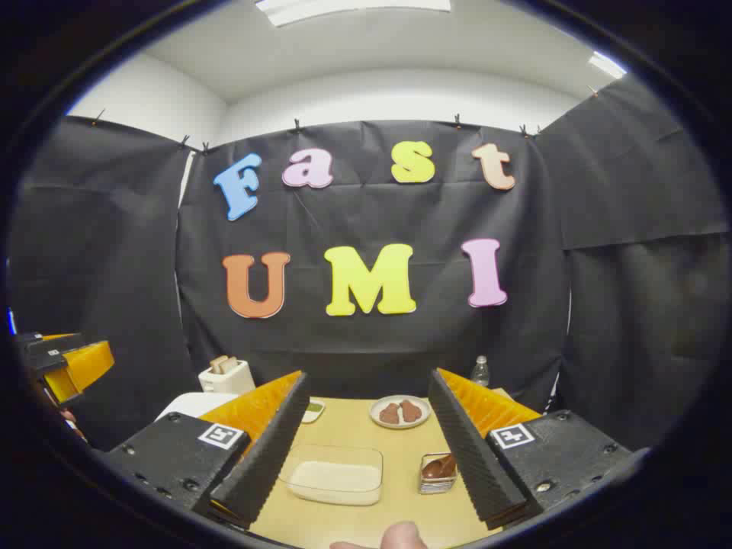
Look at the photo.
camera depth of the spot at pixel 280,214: 1012 mm
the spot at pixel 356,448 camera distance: 523 mm
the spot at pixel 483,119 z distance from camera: 1115 mm
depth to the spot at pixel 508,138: 1068 mm
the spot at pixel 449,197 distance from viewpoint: 1040 mm
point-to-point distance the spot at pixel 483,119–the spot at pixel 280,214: 1390 mm
